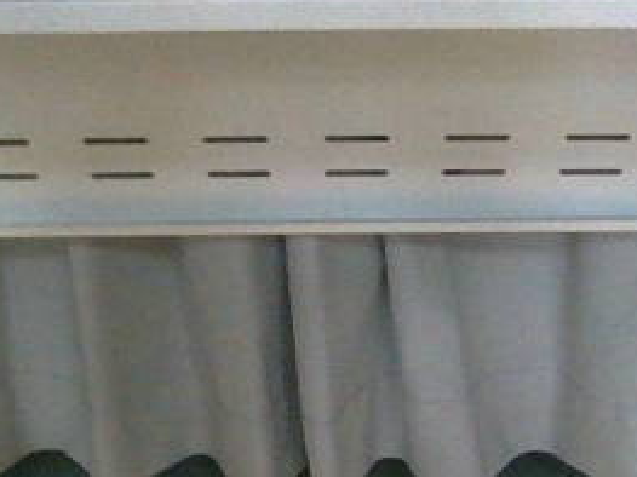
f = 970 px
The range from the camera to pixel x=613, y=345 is 0.855 m.
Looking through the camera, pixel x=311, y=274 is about 0.796 m away.
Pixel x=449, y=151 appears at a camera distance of 0.748 m.
